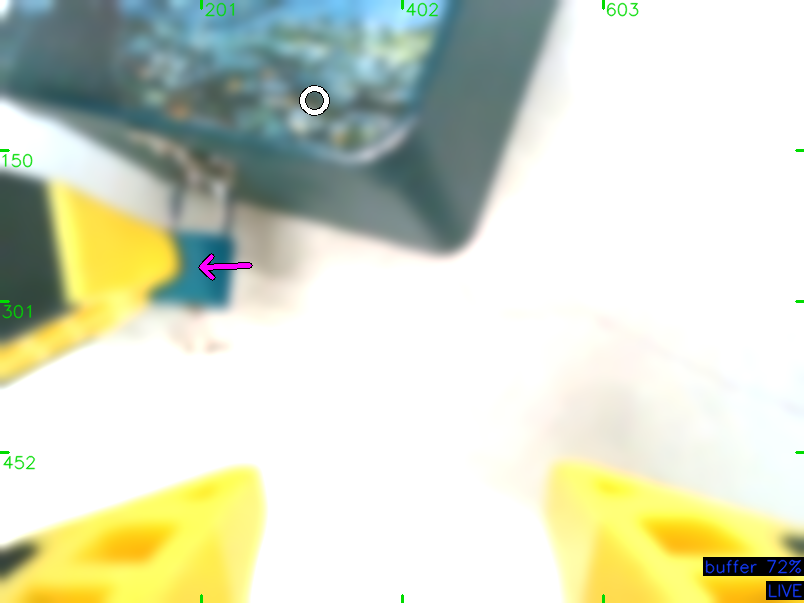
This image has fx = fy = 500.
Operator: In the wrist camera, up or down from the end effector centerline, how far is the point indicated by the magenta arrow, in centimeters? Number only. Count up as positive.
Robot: 1.2
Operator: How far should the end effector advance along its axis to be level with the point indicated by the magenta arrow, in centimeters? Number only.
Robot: 8.2
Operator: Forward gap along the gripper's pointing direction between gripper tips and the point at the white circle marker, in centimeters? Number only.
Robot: 6.0
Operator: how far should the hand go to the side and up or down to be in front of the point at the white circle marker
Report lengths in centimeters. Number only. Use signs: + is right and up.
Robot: (-2.1, 6.4)
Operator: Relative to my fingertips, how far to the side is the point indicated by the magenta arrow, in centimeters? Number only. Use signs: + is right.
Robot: -6.5
